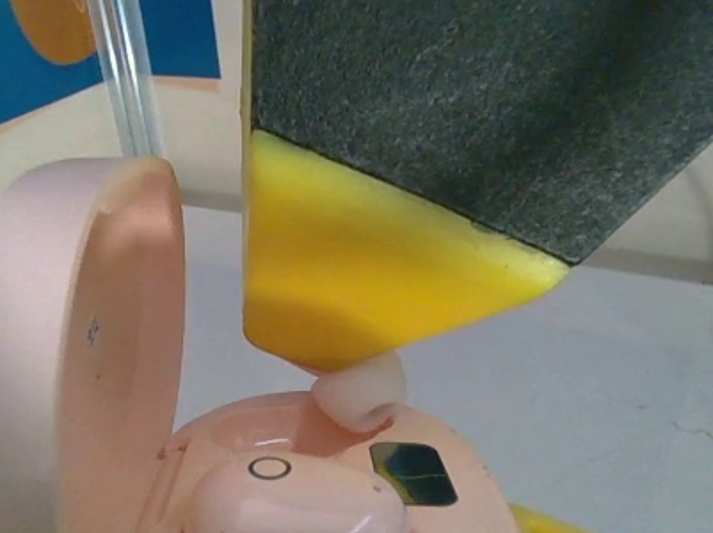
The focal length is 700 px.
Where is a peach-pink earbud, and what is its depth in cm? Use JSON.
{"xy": [354, 391], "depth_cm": 8.8}
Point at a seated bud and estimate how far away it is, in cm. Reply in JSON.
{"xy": [288, 528], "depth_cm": 6.0}
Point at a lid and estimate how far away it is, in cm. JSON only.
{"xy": [57, 377], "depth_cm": 4.8}
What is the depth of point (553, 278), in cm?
6.9
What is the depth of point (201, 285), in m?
0.646
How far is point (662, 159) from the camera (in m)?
0.065
